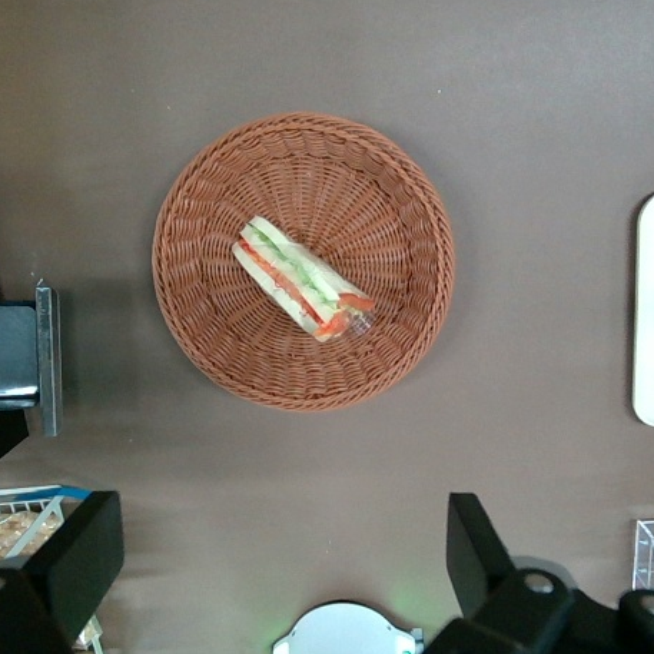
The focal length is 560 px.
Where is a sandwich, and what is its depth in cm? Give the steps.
Location: (302, 278)
Endpoints: (282, 308), (319, 260)
Span in pixels = √((319 - 282)² + (308 - 260)²) = 61 px
Actual span ≈ 5.4 cm
Distance from the camera = focal length · actual span / span in pixels = 560 · 5.4 / 61 = 49.6 cm
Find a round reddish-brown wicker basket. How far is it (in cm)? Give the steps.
Location: (212, 354)
Endpoints: (152, 261), (454, 261)
Span in pixels = 454 - 152 = 302 px
Actual span ≈ 29.2 cm
Distance from the camera = focal length · actual span / span in pixels = 560 · 29.2 / 302 = 54.1 cm
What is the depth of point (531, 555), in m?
0.689
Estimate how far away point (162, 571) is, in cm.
71.6
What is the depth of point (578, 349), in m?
0.609
